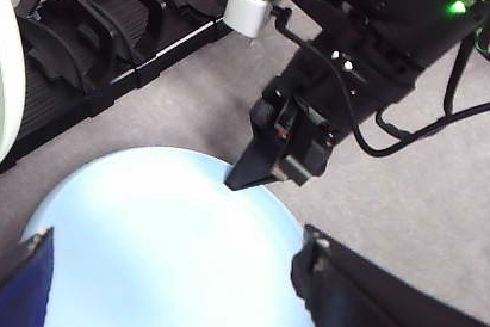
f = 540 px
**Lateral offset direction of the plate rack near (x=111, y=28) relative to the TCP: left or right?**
Left.

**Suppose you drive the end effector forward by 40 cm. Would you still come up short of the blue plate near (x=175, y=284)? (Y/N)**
N.

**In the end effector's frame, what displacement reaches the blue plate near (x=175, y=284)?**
0.2 cm to the left, 15.2 cm down and 19.4 cm forward.

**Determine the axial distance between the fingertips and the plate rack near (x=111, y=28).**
About 28.1 cm.

